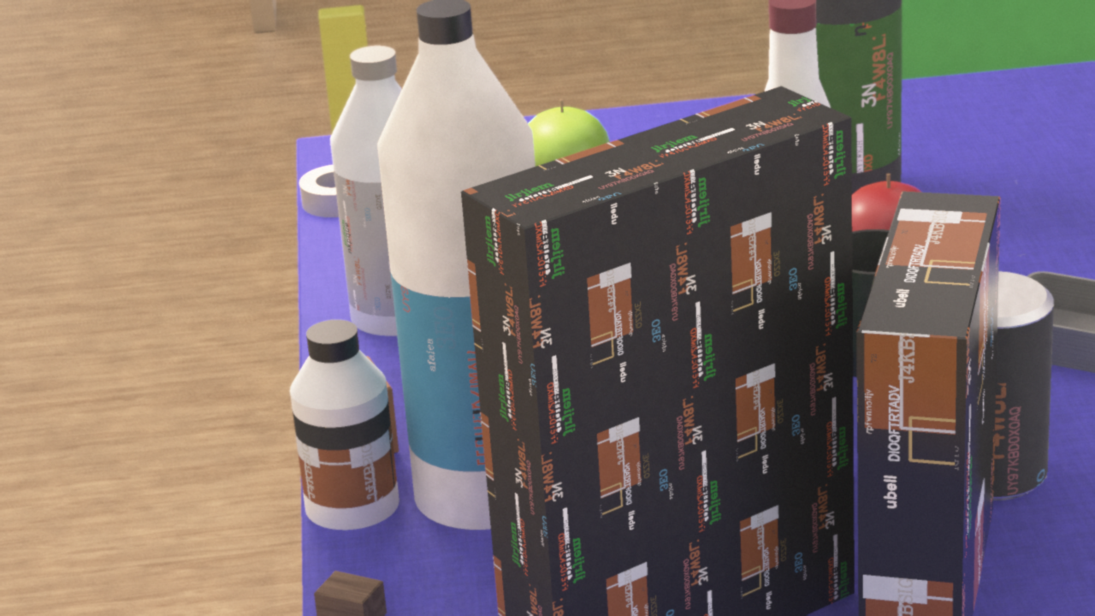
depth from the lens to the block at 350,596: 1.33 m.
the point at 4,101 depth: 4.62 m.
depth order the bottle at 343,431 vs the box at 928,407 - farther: The bottle.
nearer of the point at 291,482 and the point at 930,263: The point at 930,263.
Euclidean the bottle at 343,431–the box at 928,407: 0.37 m.
